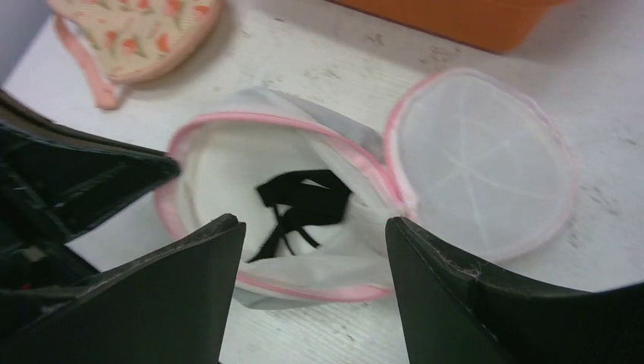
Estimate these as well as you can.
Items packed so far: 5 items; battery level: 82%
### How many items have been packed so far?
So far, 5 items have been packed.

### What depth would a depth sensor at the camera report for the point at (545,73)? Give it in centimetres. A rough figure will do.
29 centimeters

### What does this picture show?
An open white bag with pink trim and a black strappy item inside sits on a pale surface, with dark gripper fingers in front and a patterned pouch and an orange object behind.

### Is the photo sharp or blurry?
The photo is rather blurry, with soft edges throughout.

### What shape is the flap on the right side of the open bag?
The flap is roughly round.

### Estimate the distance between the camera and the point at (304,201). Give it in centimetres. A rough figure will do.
25 centimeters

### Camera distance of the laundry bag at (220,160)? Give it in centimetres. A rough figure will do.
25 centimeters

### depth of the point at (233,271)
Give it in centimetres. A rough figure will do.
14 centimeters

